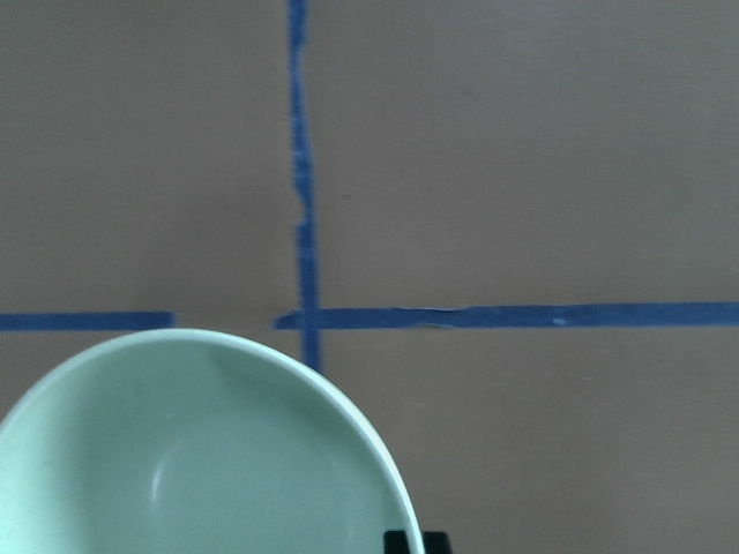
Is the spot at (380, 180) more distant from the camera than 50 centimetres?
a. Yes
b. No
b. No
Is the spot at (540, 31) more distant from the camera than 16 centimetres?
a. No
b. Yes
b. Yes
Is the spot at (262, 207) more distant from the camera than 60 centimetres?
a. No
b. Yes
a. No
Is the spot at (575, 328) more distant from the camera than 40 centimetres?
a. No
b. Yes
a. No
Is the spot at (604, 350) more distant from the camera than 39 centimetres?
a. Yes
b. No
b. No
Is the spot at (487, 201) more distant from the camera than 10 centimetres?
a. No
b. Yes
b. Yes
